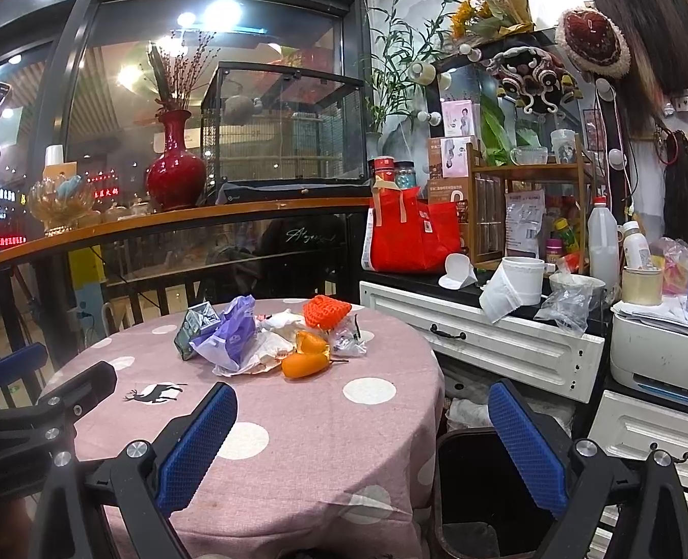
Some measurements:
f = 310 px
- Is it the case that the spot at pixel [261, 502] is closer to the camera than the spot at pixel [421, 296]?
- yes
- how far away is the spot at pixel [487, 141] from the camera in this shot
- around 779mm
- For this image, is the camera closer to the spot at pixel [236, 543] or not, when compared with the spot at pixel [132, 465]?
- no
